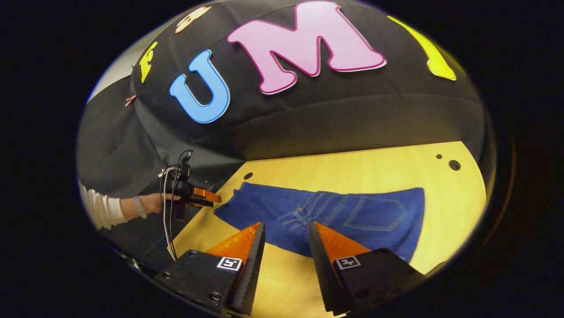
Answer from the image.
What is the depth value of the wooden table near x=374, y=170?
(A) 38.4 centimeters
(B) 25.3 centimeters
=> (A)
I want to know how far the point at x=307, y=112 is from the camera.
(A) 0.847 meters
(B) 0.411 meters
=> (B)
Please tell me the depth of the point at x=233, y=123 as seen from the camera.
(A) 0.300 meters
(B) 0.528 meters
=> (B)
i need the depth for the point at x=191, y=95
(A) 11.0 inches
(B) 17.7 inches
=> (B)
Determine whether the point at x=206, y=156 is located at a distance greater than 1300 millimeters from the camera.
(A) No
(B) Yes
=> (A)
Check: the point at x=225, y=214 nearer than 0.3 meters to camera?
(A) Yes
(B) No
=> (B)
